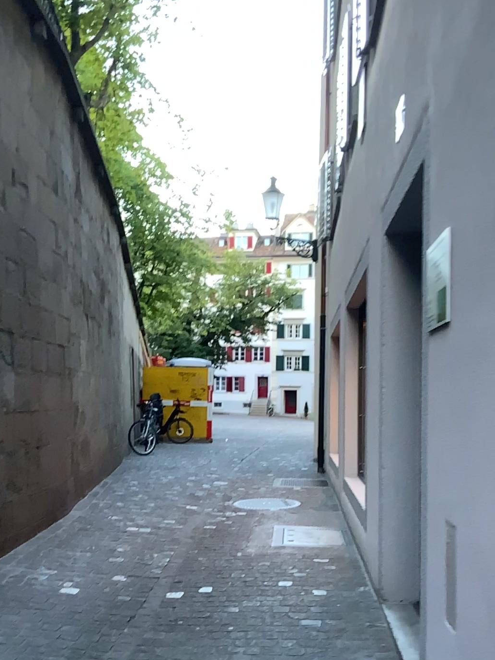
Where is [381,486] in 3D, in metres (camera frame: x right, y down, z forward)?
(0.79, 0.93, 4.47)

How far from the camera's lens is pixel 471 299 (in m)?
2.07

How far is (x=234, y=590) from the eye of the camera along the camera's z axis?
440 cm

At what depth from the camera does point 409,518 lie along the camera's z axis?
4.08 m

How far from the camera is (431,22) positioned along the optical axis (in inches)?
106

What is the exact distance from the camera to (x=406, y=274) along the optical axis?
160 inches

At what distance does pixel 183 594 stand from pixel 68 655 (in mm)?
1064

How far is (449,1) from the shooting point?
2.35 m

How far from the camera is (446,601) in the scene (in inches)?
89.7

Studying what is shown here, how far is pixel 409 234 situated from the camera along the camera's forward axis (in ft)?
12.3

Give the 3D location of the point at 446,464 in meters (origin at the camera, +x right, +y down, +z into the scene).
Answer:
(0.61, 0.41, 2.32)

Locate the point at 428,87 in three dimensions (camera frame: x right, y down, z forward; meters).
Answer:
(0.64, -0.85, 2.75)

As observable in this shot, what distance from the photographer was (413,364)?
4.00 meters
